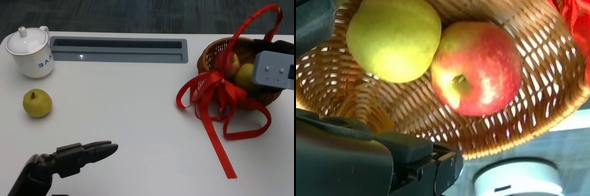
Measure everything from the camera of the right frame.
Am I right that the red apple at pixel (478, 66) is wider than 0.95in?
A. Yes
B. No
A
